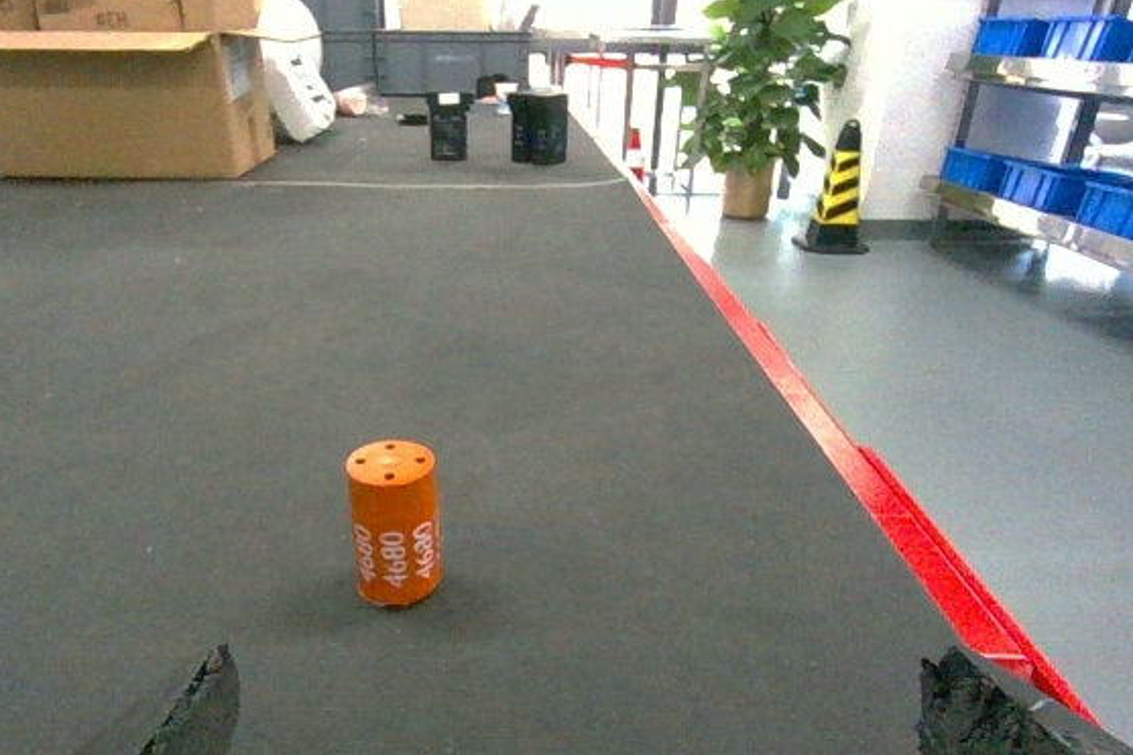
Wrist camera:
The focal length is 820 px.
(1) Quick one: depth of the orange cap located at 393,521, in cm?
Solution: 39.8 centimeters from the camera.
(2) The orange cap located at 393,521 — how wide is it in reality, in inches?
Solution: I'd estimate 1.7 inches.
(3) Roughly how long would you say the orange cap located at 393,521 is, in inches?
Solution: Around 3.4 inches long.
